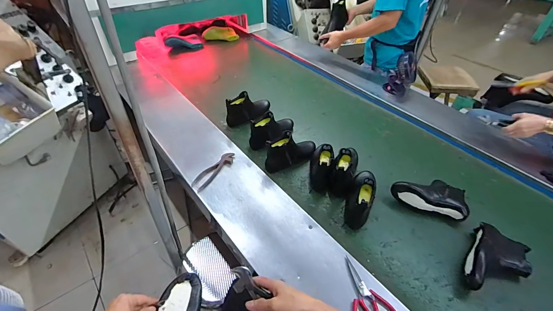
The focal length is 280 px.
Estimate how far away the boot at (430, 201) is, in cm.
91.2
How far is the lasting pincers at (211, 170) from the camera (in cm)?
97.0
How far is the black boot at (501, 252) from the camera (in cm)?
75.0
